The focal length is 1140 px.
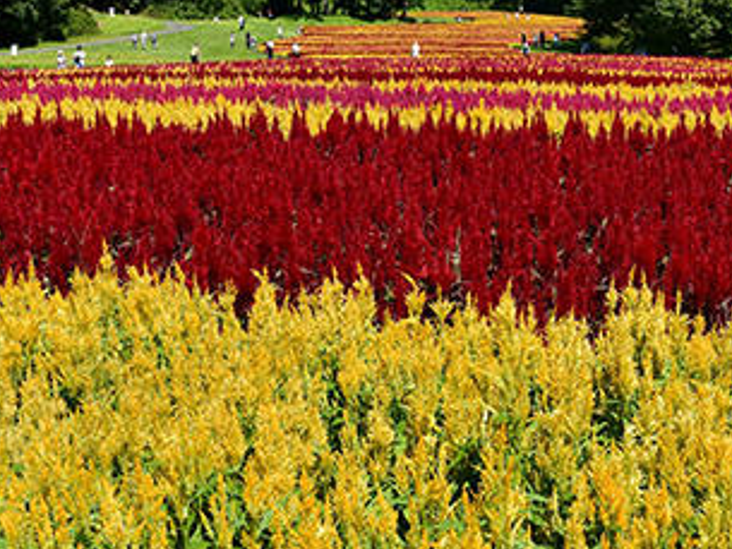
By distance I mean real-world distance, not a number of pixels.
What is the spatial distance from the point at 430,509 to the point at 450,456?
1.83ft

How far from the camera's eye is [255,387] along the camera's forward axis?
442 centimetres

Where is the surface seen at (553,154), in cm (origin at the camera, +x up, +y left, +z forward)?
(93, -145, 873)

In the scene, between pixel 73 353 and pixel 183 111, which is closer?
pixel 73 353

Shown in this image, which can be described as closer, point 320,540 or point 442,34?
point 320,540

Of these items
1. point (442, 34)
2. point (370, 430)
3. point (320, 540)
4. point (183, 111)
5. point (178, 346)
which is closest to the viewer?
point (320, 540)

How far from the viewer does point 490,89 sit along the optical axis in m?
22.1

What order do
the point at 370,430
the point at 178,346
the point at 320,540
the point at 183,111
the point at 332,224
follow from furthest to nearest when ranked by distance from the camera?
1. the point at 183,111
2. the point at 332,224
3. the point at 178,346
4. the point at 370,430
5. the point at 320,540

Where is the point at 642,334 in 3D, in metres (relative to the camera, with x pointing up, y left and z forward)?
(-0.26, -1.20, 4.84)

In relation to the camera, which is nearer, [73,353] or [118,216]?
[73,353]

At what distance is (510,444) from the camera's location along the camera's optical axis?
4.03m

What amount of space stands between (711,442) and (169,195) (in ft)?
17.0

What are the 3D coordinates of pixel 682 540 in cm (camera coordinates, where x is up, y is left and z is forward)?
(-78, -92, 321)

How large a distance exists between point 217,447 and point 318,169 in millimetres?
4502

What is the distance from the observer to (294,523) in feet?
11.5

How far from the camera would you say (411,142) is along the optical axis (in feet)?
32.3

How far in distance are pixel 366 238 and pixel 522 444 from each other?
2.78m

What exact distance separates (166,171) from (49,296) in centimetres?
276

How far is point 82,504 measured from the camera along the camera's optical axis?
11.7ft

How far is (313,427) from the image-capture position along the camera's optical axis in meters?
4.08

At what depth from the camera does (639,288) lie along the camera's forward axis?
566cm

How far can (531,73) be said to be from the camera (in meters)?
28.5

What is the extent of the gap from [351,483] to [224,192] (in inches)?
181
